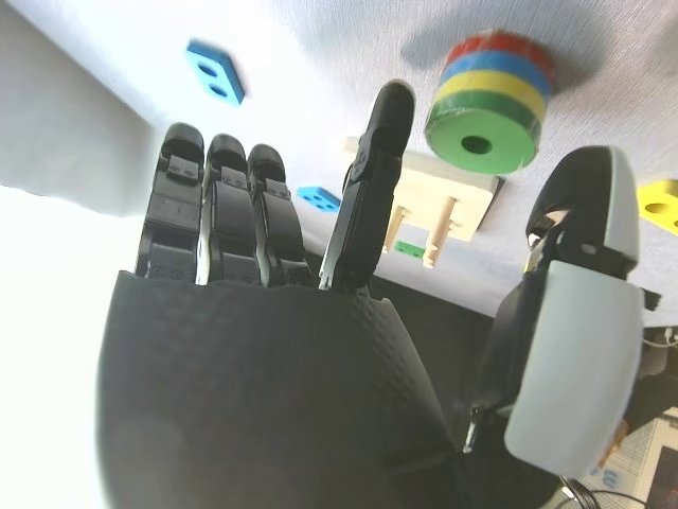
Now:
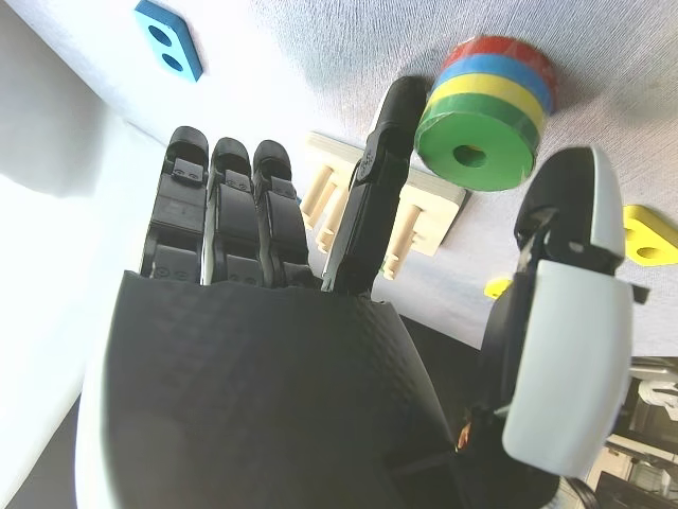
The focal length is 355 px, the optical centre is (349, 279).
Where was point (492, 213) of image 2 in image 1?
[526, 197]
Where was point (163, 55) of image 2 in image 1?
[210, 85]
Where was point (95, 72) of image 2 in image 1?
[146, 103]
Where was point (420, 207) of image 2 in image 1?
[454, 197]
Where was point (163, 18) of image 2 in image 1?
[210, 54]
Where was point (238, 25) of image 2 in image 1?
[278, 54]
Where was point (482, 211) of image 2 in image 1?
[516, 196]
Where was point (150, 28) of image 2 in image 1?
[199, 63]
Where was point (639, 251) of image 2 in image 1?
[675, 223]
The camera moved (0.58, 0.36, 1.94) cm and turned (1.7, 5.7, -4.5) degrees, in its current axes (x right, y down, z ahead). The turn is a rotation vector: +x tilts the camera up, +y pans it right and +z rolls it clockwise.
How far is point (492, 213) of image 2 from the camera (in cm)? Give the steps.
In image 1: (526, 197)
Lens distortion: small
With the camera's turn undone = (526, 197) rotated by (-1.7, -5.7, 4.5) degrees = (488, 223)
Disparity in y = 223 − 213 = 10 px
Pixels from centre = 223 − 279 = -56 px
Depth = (focal length × move down − pixels from centre × move ahead) ÷ disparity = (355 × 0.36 − (-56) × 1.94) ÷ 10 = (127.8 − (-108.64)) ÷ 10 = 236.44 ÷ 10 = 23.6 cm
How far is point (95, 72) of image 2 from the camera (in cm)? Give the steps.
In image 1: (146, 103)
Lens distortion: too large to triangulate
Depth ≈ 27.5 cm
